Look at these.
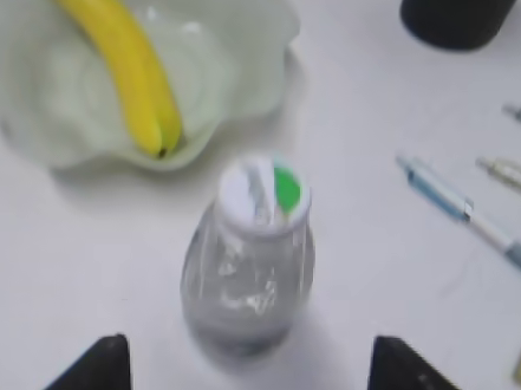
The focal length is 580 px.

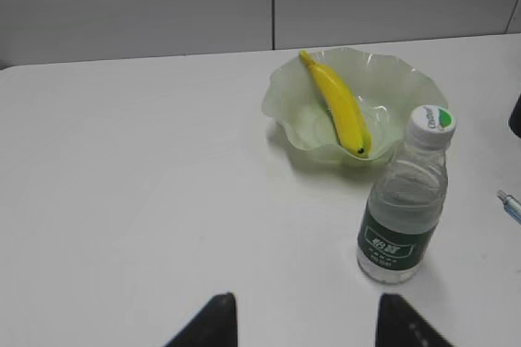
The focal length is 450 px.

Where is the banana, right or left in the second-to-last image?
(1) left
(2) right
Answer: 1
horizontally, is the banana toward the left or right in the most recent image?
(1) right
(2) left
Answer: 1
